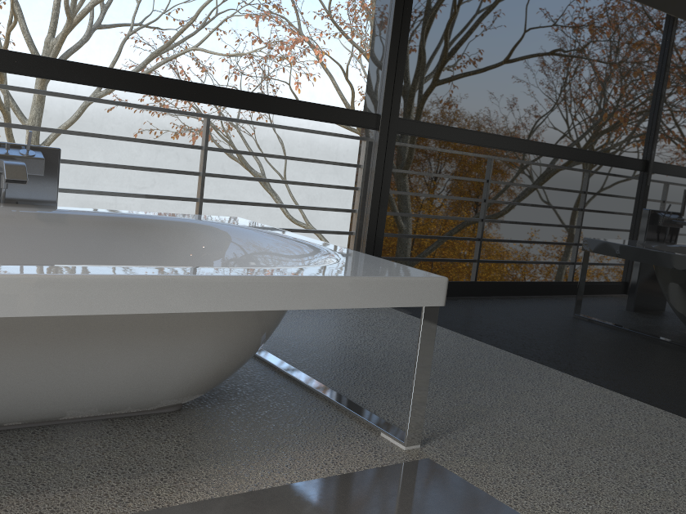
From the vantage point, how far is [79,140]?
15.6 ft

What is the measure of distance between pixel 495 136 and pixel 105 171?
268 centimetres

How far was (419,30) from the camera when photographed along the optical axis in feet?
13.0

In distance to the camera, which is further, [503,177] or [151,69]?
[151,69]

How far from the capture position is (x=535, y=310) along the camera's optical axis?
3264 millimetres

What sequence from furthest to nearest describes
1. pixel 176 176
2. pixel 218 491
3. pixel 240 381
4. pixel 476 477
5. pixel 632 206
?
1. pixel 176 176
2. pixel 632 206
3. pixel 240 381
4. pixel 476 477
5. pixel 218 491

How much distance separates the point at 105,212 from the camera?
106 inches

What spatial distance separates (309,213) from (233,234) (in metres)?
3.22

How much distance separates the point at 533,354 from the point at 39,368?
2.21m

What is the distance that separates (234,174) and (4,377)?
387cm

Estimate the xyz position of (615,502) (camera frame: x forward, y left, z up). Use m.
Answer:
(1.87, -0.71, -0.64)

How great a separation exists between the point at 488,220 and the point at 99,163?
4.20m

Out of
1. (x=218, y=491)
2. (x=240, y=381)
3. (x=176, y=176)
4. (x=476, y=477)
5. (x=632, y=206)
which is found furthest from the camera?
(x=176, y=176)

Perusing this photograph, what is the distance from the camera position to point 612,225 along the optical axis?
294cm

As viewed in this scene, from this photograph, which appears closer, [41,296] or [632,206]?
[41,296]

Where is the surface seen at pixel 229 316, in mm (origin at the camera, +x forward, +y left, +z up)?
(1925, 300, -158)

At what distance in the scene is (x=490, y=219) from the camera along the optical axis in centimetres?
351

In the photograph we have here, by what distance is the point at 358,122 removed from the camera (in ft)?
13.4

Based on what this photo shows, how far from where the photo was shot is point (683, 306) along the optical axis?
2685mm

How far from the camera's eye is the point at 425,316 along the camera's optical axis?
2017 mm

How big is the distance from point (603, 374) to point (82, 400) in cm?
205

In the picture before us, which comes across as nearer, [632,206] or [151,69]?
[632,206]

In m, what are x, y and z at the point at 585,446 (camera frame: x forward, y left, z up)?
(2.26, -0.76, -0.59)
